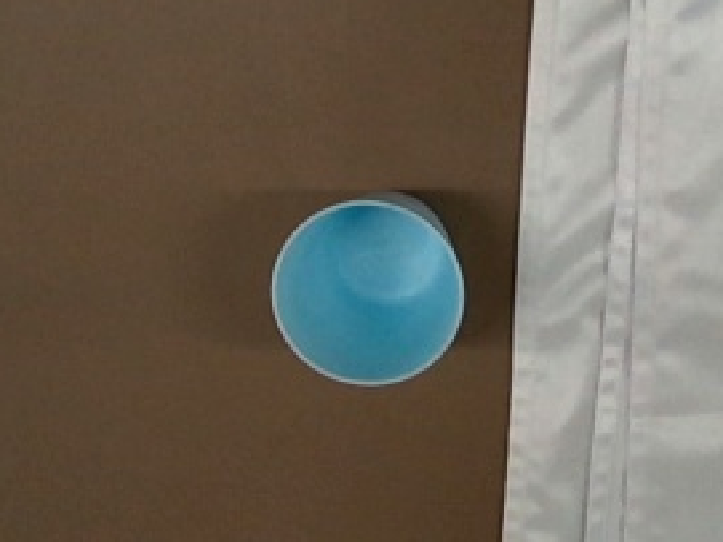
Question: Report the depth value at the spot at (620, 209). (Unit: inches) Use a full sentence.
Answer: The distance from the camera to the spot at (620, 209) is 18.7 in.

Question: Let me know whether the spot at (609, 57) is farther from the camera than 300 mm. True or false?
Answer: true

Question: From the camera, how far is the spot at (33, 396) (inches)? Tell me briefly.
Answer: The depth of the spot at (33, 396) is 21.0 in.

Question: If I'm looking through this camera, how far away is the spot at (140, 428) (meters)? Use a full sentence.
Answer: The spot at (140, 428) lies at roughly 0.532 m from the camera.

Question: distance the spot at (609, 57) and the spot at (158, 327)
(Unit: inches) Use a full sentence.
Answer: In the real scene, the spot at (609, 57) and the spot at (158, 327) are separated by 9.9 in, point to point.

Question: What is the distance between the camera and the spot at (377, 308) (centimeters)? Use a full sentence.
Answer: Relative to the camera, the spot at (377, 308) sits at a depth of 49.8 cm.

